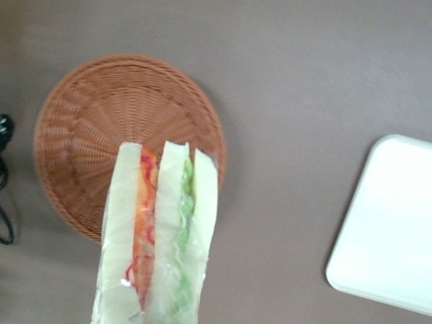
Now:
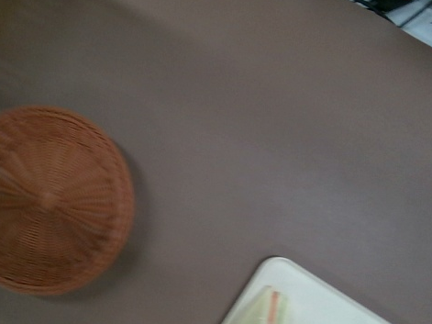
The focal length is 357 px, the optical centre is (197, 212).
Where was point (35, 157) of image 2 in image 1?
[105, 116]
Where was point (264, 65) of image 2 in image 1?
out of view
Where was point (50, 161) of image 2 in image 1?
[122, 114]
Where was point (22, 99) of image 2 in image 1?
[70, 60]
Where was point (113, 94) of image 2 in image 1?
[159, 18]
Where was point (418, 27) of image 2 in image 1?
out of view
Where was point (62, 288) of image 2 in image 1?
hidden
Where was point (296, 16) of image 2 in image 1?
out of view
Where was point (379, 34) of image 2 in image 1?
out of view
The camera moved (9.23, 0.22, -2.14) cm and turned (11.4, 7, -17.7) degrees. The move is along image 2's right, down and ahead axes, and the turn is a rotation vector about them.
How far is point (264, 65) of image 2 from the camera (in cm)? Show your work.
Match in image 1: out of view, so can't triangulate
Estimated depth ≈ 58.8 cm
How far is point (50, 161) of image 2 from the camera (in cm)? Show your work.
Match in image 1: (122, 114)
Lens distortion: small
With the camera's turn undone = (122, 114) rotated by (-11.4, -7, 17.7) degrees = (102, 160)
Disparity in x = 102 - 50 = 52 px
Pixels from centre = 102 - 197 = -95 px
Depth = (focal length * move right - pixels from centre * move ahead) / disparity = (357 * 9.23 - (-95) * (-2.14)) / 52 = (3295.11 - 203.3) / 52 = 3091.81 / 52 = 59.5 cm
